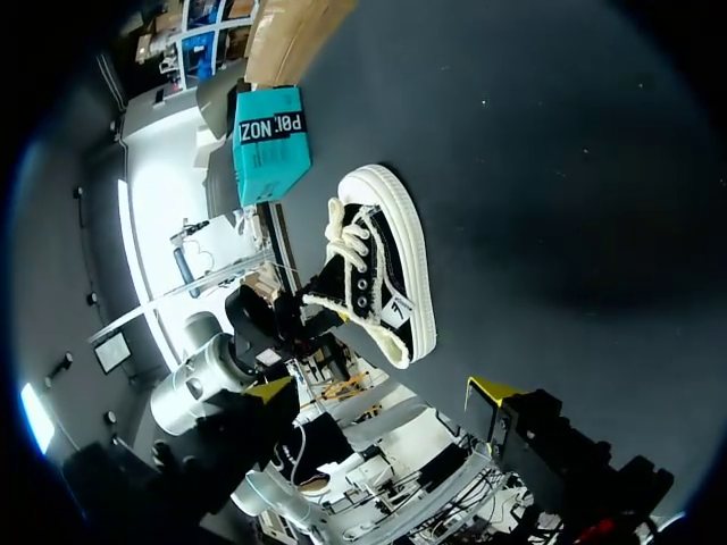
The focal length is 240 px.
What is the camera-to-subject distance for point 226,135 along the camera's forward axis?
179.4 cm

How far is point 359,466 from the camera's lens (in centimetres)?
367.6

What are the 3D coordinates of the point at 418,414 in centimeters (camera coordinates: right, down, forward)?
(32.1, 101.1, 171.9)

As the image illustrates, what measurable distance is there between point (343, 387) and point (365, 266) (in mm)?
3181

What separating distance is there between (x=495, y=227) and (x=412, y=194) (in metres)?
0.108

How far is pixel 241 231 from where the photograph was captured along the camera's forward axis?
2.624 metres

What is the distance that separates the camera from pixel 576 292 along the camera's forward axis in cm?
13.8

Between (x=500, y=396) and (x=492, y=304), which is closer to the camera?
(x=500, y=396)

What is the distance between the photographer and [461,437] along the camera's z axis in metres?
1.043

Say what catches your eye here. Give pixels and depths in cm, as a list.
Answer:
- shoe [381,267]: 25.8 cm
- smooth white rubber sole [415,274]: 27.0 cm

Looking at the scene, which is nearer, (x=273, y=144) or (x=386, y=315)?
(x=386, y=315)

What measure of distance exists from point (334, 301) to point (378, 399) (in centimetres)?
186.9

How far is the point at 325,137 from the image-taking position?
0.366m

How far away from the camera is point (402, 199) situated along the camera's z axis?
0.820ft

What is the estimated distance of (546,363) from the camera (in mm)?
175

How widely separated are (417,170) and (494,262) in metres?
0.127

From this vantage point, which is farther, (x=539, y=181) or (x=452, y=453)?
(x=452, y=453)

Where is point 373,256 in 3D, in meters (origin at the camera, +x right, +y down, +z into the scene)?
(-0.006, -0.036, 0.257)
